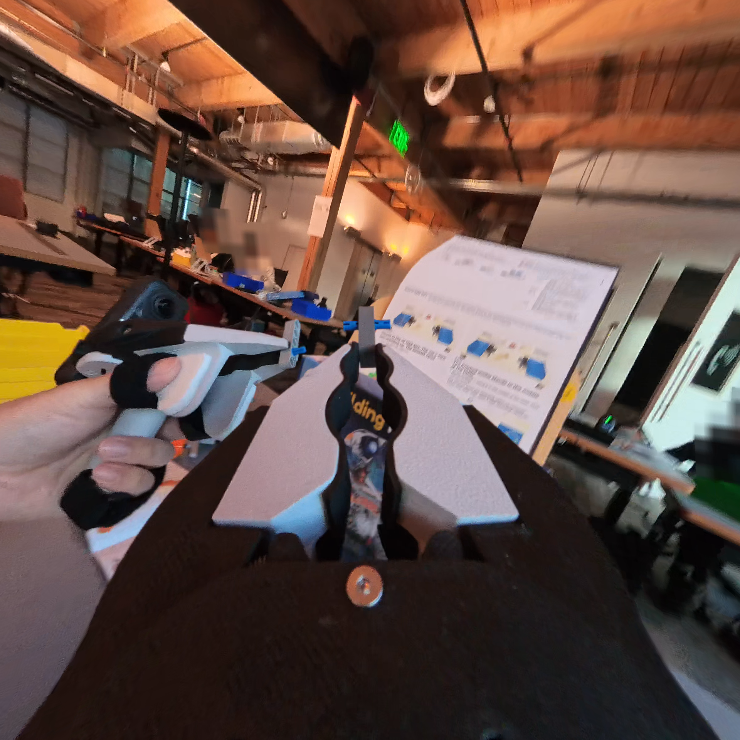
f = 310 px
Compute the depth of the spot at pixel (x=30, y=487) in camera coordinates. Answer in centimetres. 17.6 cm
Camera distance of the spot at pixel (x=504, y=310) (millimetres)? 449 mm
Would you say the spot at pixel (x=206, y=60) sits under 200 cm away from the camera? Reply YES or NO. NO
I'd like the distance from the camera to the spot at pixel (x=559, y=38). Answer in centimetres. 230.1 cm
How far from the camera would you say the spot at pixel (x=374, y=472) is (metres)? 0.358 m
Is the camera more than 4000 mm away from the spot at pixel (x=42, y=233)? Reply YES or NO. NO
